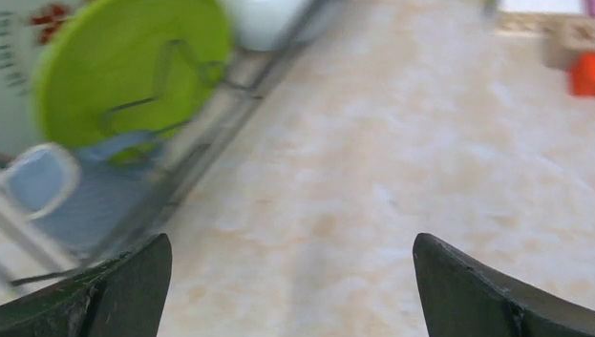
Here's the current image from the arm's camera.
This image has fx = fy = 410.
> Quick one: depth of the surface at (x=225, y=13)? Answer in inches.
About 12.2 in from the camera.
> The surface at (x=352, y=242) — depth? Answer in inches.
The depth is 12.5 in.
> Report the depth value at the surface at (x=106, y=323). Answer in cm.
Roughly 9.6 cm.
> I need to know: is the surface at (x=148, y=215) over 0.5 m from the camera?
no
